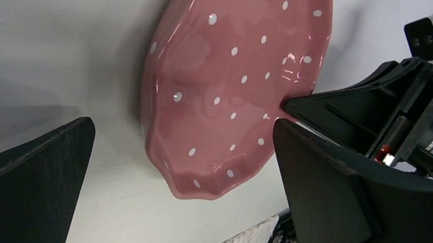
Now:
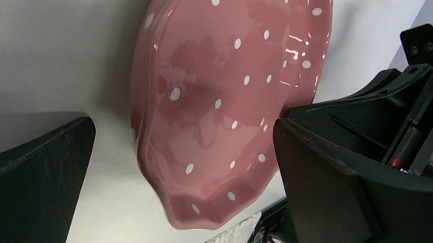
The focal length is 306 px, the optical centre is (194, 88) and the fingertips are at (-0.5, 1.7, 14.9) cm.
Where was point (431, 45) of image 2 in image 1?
[431, 38]
